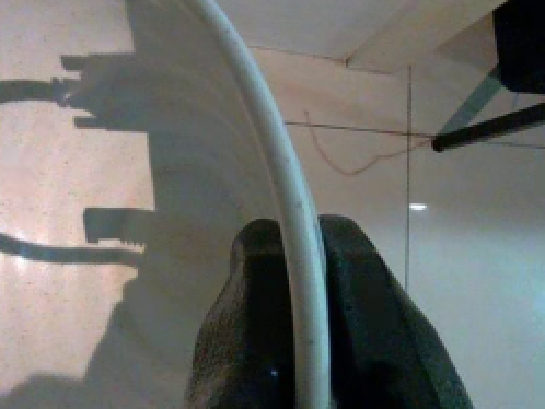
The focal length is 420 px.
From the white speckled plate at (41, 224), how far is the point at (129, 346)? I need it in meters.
0.050 m
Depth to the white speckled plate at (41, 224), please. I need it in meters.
0.139 m
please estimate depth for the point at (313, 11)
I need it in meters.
0.666 m
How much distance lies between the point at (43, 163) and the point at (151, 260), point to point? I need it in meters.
0.048 m
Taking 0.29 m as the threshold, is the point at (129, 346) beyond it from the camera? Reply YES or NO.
NO
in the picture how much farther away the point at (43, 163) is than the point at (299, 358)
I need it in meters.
0.078 m
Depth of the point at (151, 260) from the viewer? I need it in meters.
0.136 m
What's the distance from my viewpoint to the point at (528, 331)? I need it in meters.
0.828 m
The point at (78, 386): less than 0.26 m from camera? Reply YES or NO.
YES
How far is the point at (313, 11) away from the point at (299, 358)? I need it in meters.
0.691 m
